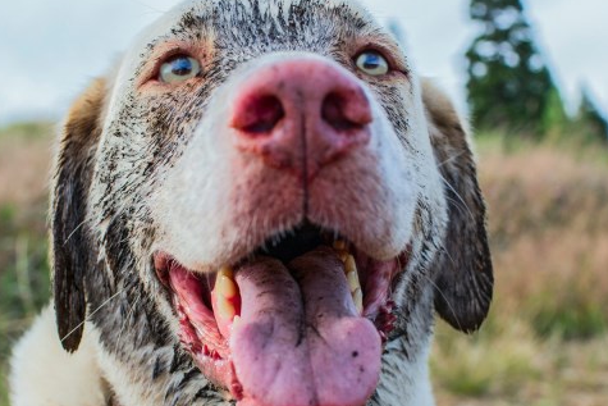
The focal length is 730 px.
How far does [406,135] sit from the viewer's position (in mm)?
1863

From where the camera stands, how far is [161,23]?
1989mm

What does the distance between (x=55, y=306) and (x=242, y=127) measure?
3.12ft

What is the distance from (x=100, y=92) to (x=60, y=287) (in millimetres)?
597

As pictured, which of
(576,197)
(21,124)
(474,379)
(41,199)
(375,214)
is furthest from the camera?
(21,124)

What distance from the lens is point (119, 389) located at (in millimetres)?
1842

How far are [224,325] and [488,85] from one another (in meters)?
21.9

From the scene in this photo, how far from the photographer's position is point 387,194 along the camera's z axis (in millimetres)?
1452

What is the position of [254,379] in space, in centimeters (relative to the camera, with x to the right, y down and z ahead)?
(-10, 34, 139)

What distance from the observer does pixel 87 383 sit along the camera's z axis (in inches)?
77.7

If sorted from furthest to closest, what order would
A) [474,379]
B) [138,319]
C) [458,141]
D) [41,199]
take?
[41,199] > [474,379] > [458,141] > [138,319]

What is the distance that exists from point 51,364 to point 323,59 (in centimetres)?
128

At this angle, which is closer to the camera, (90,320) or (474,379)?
(90,320)

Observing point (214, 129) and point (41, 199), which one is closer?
point (214, 129)

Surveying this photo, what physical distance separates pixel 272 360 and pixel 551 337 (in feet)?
18.8

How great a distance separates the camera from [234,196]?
139cm

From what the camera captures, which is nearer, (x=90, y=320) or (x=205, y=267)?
(x=205, y=267)

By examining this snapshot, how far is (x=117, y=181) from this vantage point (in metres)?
1.89

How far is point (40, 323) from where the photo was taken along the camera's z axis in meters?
2.35

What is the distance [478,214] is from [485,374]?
311 cm

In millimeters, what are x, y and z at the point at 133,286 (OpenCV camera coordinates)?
(-428, 209, 1836)

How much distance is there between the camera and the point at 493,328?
642 cm

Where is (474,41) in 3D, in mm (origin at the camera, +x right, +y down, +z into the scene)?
(5198, -4918, 22337)
